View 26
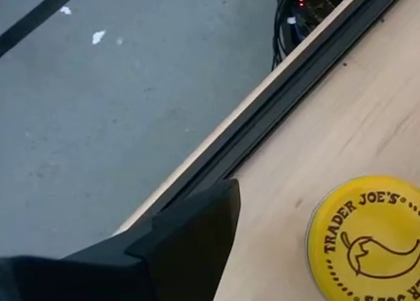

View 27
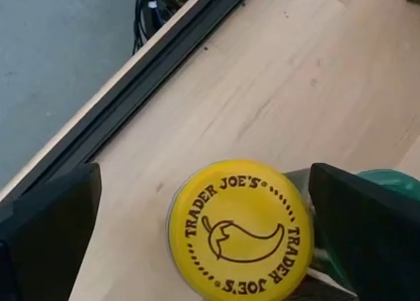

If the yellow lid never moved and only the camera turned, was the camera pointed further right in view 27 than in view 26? yes
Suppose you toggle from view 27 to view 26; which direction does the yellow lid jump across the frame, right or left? right
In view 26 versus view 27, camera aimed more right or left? left
